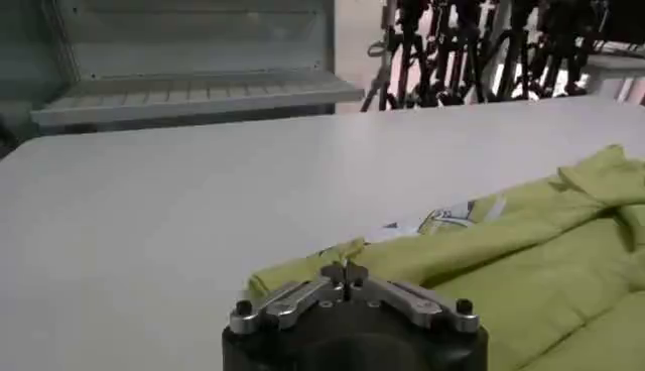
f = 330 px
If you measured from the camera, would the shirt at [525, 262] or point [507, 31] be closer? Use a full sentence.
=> Between the shirt at [525, 262] and point [507, 31], the lens is nearest to the shirt at [525, 262].
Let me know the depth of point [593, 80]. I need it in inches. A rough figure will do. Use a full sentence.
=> The range from the camera to point [593, 80] is 58 inches.
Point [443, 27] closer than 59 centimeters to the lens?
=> no
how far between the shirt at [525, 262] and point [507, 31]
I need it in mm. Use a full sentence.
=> Measured in 3D, the distance from the shirt at [525, 262] to point [507, 31] is 1464 millimeters.
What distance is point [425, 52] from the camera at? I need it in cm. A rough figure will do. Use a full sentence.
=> Point [425, 52] sits 113 centimeters from the camera.
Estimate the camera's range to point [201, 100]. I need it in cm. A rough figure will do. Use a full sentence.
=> Point [201, 100] is at a depth of 95 centimeters.
